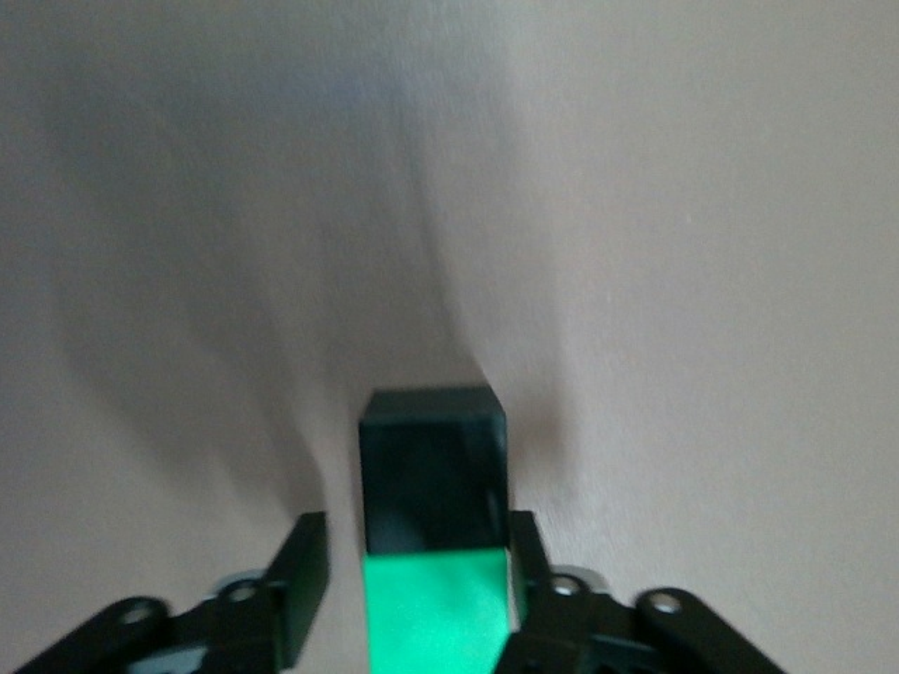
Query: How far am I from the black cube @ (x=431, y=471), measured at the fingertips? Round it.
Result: Approx. 2 in.
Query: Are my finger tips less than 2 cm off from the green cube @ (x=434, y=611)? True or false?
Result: False.
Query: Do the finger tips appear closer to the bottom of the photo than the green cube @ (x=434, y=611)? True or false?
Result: False.
